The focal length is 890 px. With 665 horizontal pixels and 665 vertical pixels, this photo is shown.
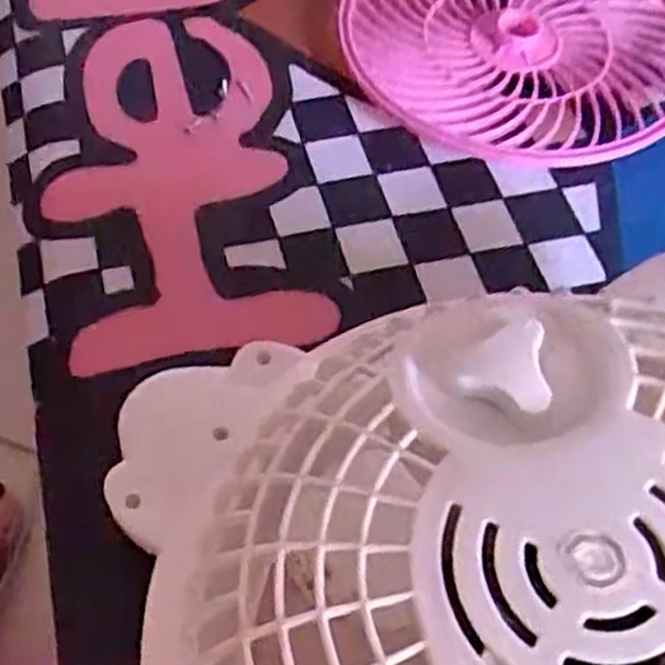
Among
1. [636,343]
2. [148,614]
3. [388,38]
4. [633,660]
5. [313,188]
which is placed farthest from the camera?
[388,38]

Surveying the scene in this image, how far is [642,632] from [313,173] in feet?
0.952

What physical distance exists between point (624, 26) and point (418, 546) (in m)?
0.384

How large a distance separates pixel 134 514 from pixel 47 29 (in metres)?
0.297

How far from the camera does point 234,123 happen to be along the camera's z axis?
44.2cm

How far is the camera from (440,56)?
1.538 feet

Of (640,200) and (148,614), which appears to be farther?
(640,200)

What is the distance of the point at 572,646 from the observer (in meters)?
0.183

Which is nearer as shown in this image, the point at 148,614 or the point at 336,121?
the point at 148,614

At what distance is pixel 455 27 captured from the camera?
1.586 ft

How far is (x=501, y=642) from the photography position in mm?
186

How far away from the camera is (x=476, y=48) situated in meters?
0.474

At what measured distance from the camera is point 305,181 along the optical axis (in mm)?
430

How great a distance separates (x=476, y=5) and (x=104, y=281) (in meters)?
0.263

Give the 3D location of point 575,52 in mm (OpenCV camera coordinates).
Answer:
(124, -146, 474)

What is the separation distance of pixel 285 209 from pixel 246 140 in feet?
0.156

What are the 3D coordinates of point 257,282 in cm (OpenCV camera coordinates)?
(-3.5, -2.3, 40.0)

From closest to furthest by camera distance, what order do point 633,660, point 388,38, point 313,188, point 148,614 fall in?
point 633,660 < point 148,614 < point 313,188 < point 388,38

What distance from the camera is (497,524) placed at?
0.650 feet

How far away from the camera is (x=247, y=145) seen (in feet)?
1.427

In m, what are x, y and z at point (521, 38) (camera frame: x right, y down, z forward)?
(0.098, -0.154, 0.474)

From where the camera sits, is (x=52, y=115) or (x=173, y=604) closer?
(x=173, y=604)

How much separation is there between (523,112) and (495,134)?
0.020 meters
